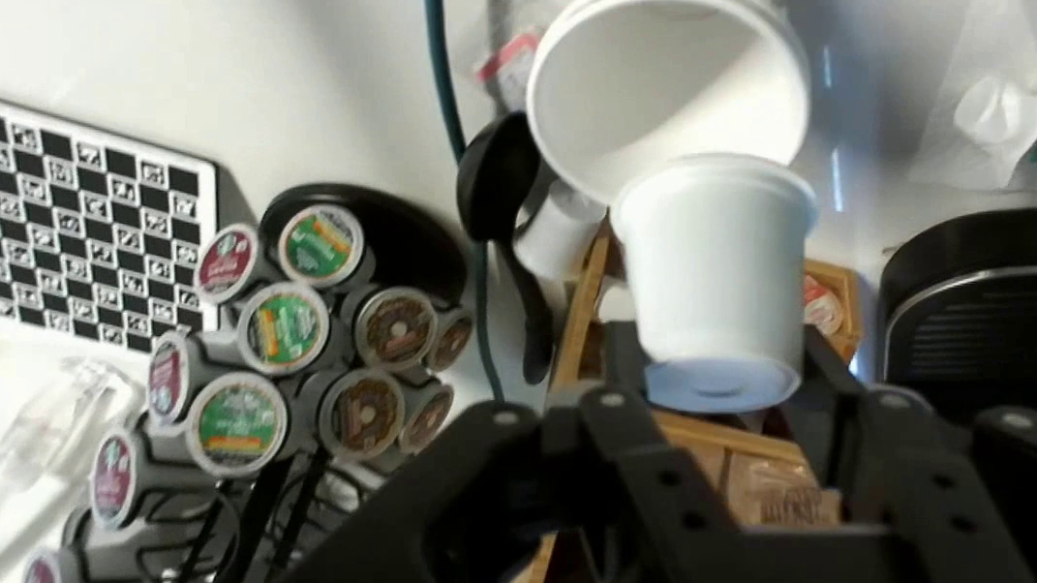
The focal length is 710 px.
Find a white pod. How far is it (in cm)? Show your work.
Pixel: (719, 259)
Opposite edges: (713, 155), (713, 413)
Span in the image = 413 - 155 = 258 px
True span ≈ 5.9 cm
Distance = focal length * true span / span in the image = 710 * 5.9 / 258 = 16.2 cm
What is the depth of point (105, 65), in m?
0.416
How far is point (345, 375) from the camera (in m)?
0.384
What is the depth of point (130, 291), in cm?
52.8
